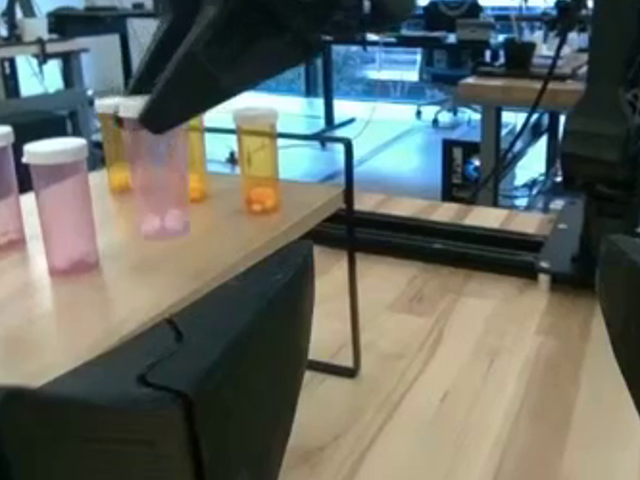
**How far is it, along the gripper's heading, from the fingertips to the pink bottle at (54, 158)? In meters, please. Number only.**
0.164

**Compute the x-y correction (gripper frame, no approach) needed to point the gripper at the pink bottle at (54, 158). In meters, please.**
left 0.164 and down 0.040

